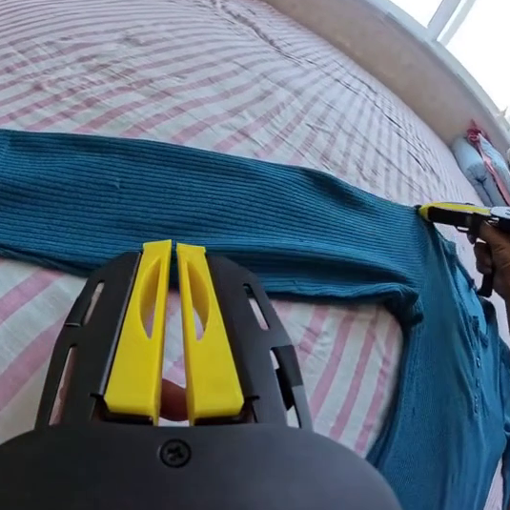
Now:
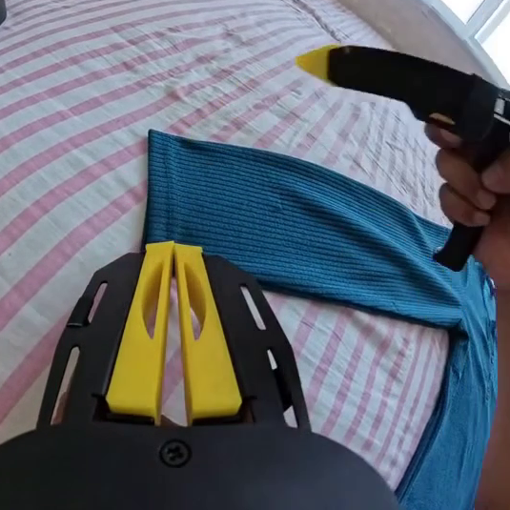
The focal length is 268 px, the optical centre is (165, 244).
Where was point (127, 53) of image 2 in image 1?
[12, 60]
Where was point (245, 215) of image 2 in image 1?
[58, 172]
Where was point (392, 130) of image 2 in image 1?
[318, 114]
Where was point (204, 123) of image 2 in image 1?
[54, 104]
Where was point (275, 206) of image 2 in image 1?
[99, 164]
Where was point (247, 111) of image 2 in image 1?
[107, 92]
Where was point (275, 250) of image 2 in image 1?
[85, 203]
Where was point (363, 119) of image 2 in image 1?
[274, 102]
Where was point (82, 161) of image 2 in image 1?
out of view
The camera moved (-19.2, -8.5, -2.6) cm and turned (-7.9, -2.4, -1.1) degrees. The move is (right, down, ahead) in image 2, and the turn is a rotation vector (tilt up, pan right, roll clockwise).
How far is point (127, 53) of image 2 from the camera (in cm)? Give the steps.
Match in image 1: (12, 60)
Lens distortion: too large to triangulate
Depth ≈ 35.2 cm
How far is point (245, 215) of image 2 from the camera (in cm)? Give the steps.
Match in image 1: (58, 172)
Lens distortion: too large to triangulate
Depth ≈ 29.0 cm
